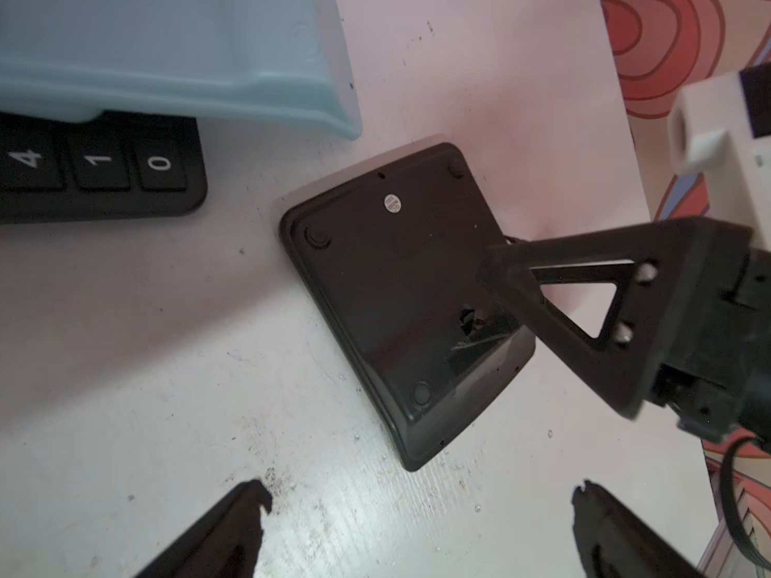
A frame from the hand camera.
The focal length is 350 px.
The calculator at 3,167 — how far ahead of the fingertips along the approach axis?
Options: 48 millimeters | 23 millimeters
48 millimeters
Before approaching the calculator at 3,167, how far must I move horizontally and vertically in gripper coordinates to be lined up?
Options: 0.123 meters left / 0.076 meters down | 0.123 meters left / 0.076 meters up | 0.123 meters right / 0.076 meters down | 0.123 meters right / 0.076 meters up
0.123 meters left / 0.076 meters up
